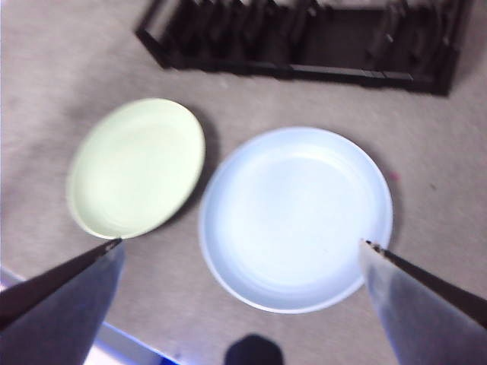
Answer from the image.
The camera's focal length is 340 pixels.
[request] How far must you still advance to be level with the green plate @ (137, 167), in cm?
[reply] ~33.7 cm.
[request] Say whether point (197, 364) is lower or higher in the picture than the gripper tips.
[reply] Lower.
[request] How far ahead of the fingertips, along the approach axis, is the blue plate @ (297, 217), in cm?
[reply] ~22.2 cm.
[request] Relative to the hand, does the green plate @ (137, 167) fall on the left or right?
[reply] Left.
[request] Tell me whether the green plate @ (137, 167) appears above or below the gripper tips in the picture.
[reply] Above.
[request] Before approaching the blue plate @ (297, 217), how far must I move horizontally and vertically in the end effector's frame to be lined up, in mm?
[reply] 53 mm right and 101 mm down.
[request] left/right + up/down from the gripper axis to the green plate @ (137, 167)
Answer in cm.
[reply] 15.5 cm left and 8.3 cm down.
